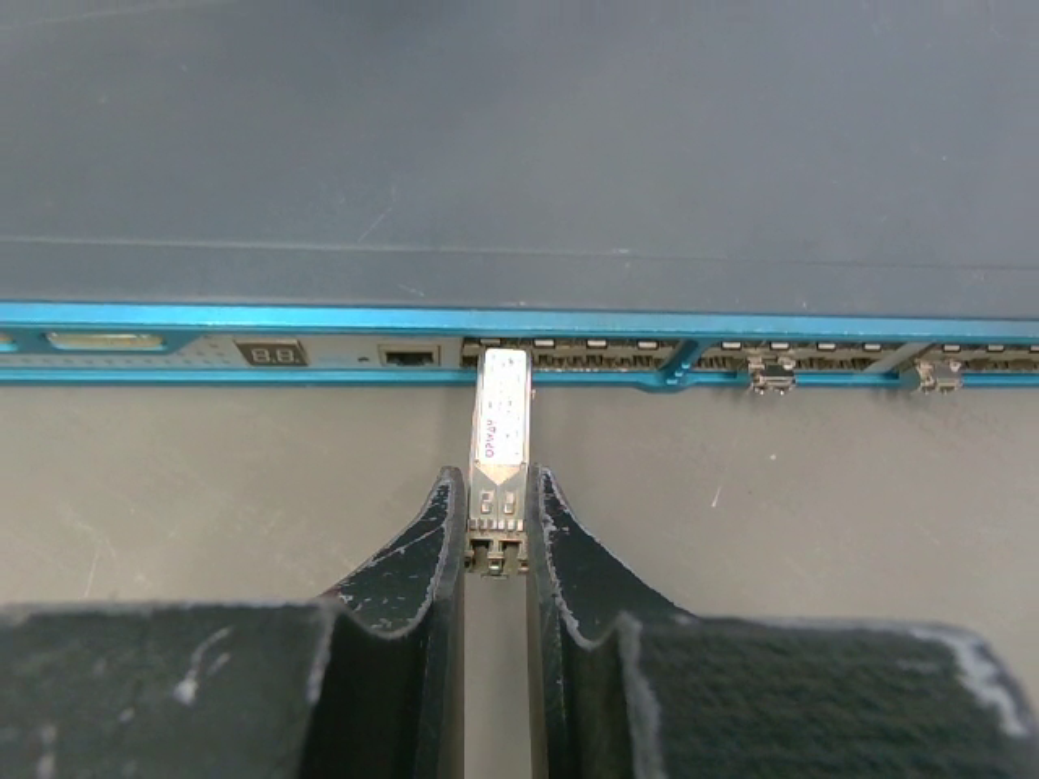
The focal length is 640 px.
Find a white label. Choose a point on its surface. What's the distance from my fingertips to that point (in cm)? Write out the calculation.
Where the fingertips would meet: pixel (503, 481), depth ≈ 14.9 cm
White label: pixel (504, 385), depth ≈ 15.4 cm
Ahead = object depth - fingertip depth = 15.4 - 14.9 = 0.5 cm
Right of the fingertips ≈ 0.0 cm
Down from the fingertips ≈ -2.2 cm
Straight-line distance = √(ahead² + right² + down²) = √(0.5² + 0.0² + (-2.2)²) = 2.3 cm
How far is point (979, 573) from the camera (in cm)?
18.5
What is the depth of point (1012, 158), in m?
0.193
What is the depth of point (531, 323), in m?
0.154
